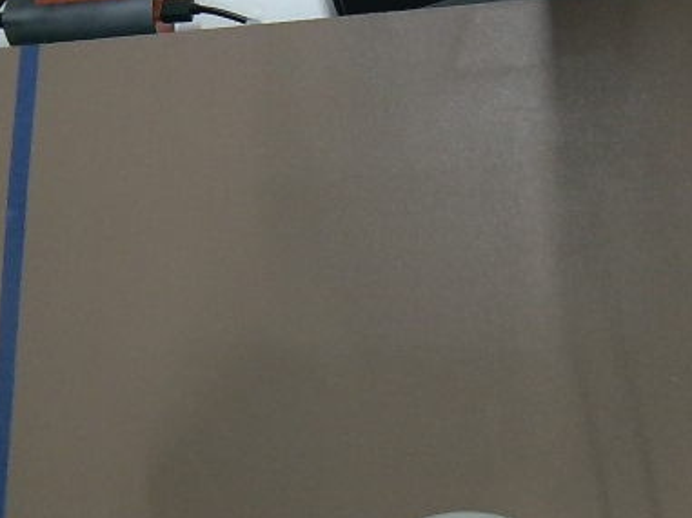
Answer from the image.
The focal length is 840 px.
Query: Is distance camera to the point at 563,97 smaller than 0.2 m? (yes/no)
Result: No.
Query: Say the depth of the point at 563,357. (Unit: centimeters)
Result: ~34.0 cm.
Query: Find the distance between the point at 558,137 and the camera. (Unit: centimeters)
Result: ~36.1 cm.
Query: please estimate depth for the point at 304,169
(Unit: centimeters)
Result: ~38.2 cm.
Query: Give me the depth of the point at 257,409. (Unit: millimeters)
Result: ~361 mm.
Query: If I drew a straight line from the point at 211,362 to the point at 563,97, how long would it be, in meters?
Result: ~0.193 m.
